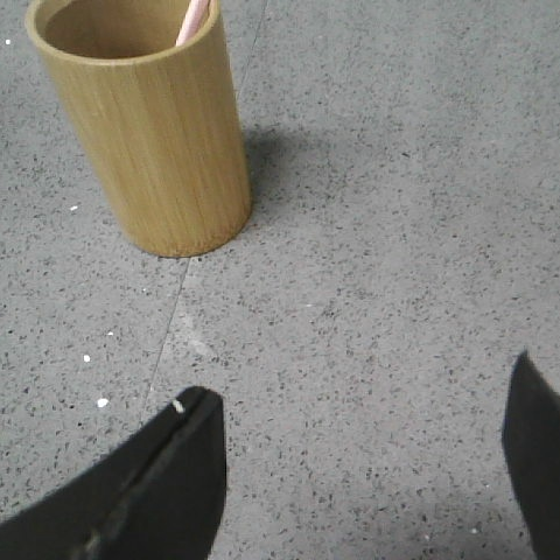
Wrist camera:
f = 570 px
The scene depth at the bamboo holder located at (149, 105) is 25 cm.
To line the gripper up with the bamboo holder, it needs to move 9 cm to the left.
In the tool frame, the up-or-down offset from the tool line to the bamboo holder is 5 cm up.
